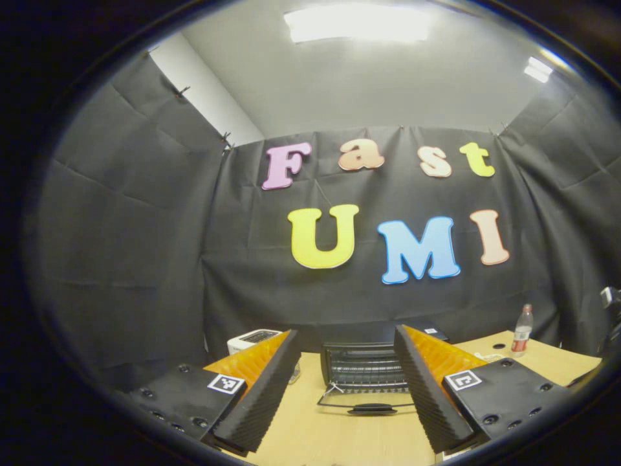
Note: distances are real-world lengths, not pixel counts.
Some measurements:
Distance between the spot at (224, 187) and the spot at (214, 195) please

roughly 8.6 cm

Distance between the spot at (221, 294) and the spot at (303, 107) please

roughly 239.5 cm

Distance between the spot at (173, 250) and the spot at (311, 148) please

roughly 105.4 cm

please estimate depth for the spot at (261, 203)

It's about 115.4 cm away.

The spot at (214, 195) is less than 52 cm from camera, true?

No.

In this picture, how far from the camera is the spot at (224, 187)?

It's about 120.7 cm away.

